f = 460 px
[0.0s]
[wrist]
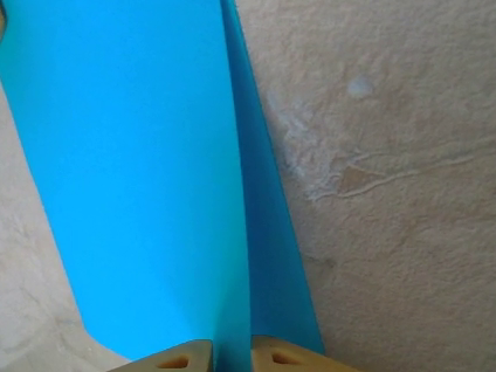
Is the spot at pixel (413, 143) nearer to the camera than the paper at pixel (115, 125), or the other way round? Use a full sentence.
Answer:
Out of the paper at pixel (115, 125) and the spot at pixel (413, 143), closest to the camera is the spot at pixel (413, 143).
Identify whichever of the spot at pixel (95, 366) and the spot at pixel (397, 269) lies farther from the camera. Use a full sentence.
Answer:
Out of the spot at pixel (95, 366) and the spot at pixel (397, 269), the one further from the camera is the spot at pixel (95, 366).
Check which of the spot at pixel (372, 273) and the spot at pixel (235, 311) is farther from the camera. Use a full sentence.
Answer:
Of the spot at pixel (372, 273) and the spot at pixel (235, 311), the more distant from the viewpoint is the spot at pixel (235, 311).
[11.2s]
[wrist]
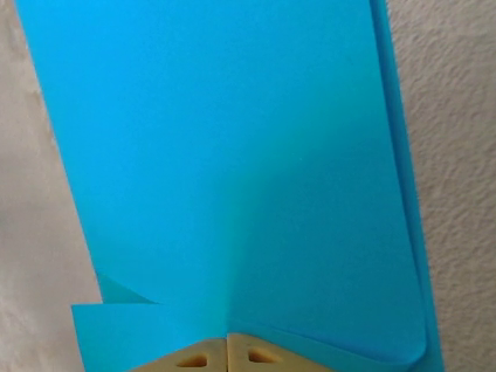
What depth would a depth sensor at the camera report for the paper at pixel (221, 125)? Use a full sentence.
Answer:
Along the camera's viewing axis, the paper at pixel (221, 125) is 80 millimetres out.
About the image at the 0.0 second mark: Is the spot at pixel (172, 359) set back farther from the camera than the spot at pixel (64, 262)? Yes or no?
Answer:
No.
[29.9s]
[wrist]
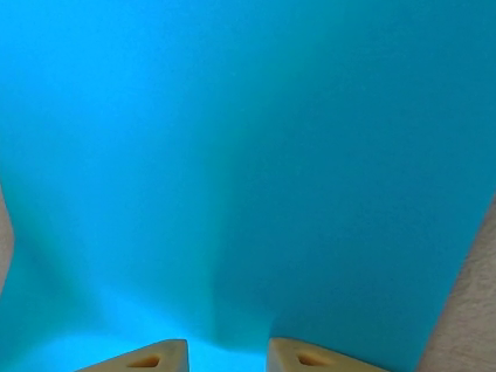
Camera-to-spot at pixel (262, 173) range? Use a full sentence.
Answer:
The distance from the camera to the spot at pixel (262, 173) is 76 millimetres.
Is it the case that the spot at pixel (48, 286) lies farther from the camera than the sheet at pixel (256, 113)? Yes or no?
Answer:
Yes.
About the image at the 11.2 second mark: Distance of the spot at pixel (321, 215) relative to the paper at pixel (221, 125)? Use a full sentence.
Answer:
The distance separating the paper at pixel (221, 125) and the spot at pixel (321, 215) is roughly 24 millimetres.
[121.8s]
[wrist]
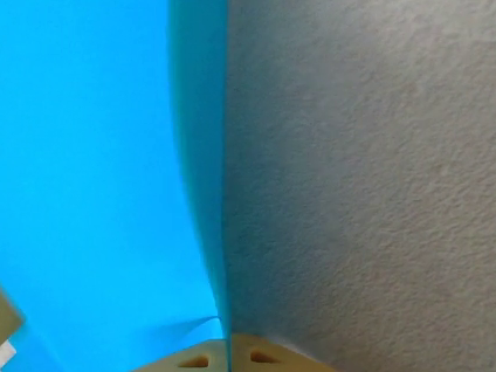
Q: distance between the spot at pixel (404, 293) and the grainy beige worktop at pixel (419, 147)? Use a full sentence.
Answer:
Measured in 3D, the distance from the spot at pixel (404, 293) to the grainy beige worktop at pixel (419, 147) is 25 millimetres.
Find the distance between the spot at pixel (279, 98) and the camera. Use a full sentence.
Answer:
Relative to the camera, the spot at pixel (279, 98) sits at a depth of 83 millimetres.
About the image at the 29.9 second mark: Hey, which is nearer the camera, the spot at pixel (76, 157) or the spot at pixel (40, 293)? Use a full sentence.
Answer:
Checking the spot at pixel (76, 157) against the spot at pixel (40, 293), the one with less depth is the spot at pixel (76, 157).
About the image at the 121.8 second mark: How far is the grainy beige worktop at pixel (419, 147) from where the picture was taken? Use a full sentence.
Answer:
The distance from the camera to the grainy beige worktop at pixel (419, 147) is 69 millimetres.
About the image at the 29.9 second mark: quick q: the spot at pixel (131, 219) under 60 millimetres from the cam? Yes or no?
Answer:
No.
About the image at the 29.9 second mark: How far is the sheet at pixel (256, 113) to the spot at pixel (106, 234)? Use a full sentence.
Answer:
The sheet at pixel (256, 113) and the spot at pixel (106, 234) sit about 50 millimetres from each other.
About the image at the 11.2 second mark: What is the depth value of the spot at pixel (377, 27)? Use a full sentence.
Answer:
The spot at pixel (377, 27) appears at a camera distance of 56 millimetres.
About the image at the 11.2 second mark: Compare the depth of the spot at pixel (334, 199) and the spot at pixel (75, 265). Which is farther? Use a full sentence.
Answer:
Between the spot at pixel (334, 199) and the spot at pixel (75, 265), the object deeper in the scene is the spot at pixel (75, 265).
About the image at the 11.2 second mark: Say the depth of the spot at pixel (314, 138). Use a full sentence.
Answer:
From the lens, the spot at pixel (314, 138) is about 67 millimetres away.
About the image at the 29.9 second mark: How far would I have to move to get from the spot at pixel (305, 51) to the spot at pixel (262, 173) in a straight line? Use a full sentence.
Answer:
The distance from the spot at pixel (305, 51) to the spot at pixel (262, 173) is 21 millimetres.
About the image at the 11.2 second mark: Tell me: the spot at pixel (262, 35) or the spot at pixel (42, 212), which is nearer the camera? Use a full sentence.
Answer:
Comparing the spot at pixel (262, 35) and the spot at pixel (42, 212), the smaller distance from the camera belongs to the spot at pixel (262, 35).
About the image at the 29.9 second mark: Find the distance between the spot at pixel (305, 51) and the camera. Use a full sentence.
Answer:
Seen from the camera, the spot at pixel (305, 51) lies at a depth of 64 millimetres.
